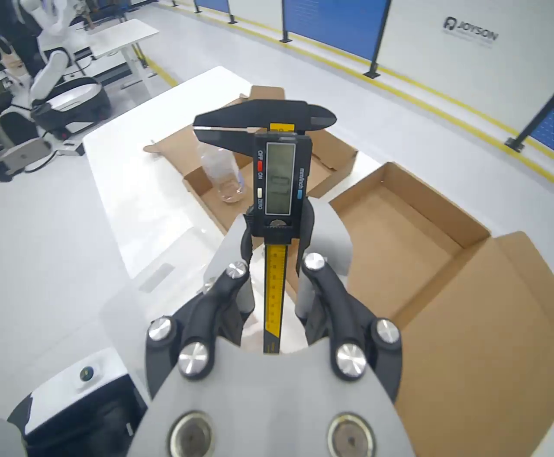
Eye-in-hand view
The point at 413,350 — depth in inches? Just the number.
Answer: 10.1
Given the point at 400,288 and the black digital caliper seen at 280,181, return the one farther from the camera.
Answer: point at 400,288
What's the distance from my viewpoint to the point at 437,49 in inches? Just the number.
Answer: 61.2
